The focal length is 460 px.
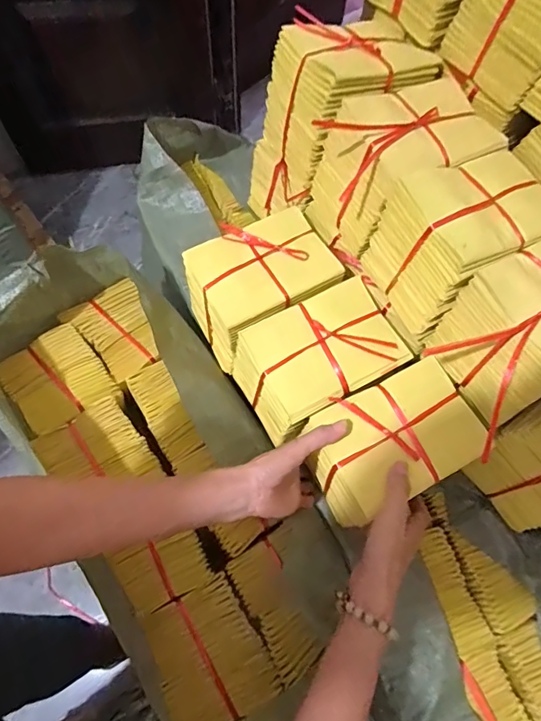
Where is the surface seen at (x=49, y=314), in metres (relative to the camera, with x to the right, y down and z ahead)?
(-0.312, -0.065, 0.644)

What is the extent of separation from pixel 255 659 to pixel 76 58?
1791mm

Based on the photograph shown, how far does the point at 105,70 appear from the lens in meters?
1.580

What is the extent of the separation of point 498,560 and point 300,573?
240 mm

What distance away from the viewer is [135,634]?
1.662ft

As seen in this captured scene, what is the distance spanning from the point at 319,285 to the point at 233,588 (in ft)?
1.204

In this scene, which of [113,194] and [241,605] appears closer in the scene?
[241,605]

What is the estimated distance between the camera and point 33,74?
1594 millimetres

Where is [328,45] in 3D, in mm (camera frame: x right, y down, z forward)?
(65, -356, 516)

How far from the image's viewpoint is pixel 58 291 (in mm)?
619

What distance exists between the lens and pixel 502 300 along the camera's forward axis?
41.9cm

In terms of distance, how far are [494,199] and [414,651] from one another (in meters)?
0.491

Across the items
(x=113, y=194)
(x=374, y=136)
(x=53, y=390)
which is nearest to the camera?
(x=374, y=136)

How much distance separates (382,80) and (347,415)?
1.229 ft

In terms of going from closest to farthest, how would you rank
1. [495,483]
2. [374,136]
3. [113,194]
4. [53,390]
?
1. [374,136]
2. [495,483]
3. [53,390]
4. [113,194]

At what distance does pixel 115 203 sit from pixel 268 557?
1500 millimetres

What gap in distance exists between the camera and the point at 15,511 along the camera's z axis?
327 millimetres

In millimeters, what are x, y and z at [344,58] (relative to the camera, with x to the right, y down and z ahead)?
(82, -337, 509)

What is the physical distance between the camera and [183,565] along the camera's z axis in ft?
1.752

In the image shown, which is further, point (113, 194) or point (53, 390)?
point (113, 194)

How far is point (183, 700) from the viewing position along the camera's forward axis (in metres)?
0.480

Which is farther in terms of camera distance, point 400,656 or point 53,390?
point 53,390

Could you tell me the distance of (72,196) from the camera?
1.667 metres
